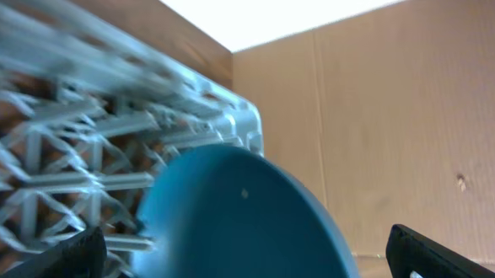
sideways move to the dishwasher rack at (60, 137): Left: 6 inches.
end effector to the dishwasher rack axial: 6 inches.
